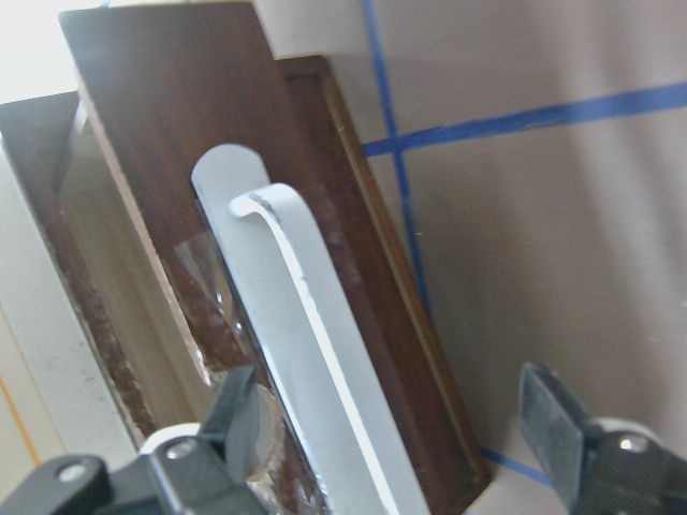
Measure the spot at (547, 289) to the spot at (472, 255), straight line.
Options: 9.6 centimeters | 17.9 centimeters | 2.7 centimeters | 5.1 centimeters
5.1 centimeters
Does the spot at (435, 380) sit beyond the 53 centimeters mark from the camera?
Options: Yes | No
No
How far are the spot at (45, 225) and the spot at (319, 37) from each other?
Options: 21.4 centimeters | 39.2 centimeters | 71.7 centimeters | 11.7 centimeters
21.4 centimeters
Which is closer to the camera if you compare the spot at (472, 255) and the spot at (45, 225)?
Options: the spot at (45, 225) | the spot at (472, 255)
the spot at (45, 225)
